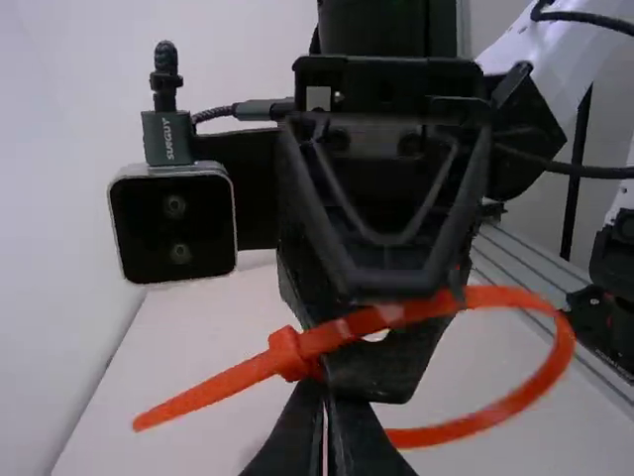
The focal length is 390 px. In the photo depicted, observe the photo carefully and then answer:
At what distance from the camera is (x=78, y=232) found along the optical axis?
70.4 cm

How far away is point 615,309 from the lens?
41.1 centimetres

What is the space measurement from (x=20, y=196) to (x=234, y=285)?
42.3 cm

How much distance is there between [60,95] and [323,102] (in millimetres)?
791

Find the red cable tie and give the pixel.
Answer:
(298,349)

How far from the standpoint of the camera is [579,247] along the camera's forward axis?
874 mm

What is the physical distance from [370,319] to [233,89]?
785 mm

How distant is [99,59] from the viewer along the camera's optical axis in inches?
27.78

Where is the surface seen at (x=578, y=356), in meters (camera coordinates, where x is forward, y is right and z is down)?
(0.473, 0.312, 0.141)

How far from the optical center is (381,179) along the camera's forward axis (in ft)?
0.379

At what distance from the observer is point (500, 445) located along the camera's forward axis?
0.400 m

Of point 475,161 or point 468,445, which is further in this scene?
point 468,445

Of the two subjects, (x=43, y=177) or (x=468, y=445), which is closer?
(x=468, y=445)

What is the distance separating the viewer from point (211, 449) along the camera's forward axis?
0.467 metres

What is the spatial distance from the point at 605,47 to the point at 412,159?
0.220m

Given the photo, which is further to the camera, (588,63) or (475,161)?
(588,63)

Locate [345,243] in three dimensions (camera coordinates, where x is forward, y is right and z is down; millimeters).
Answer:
(72, 4, 0)

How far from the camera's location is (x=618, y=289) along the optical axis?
1.233 feet
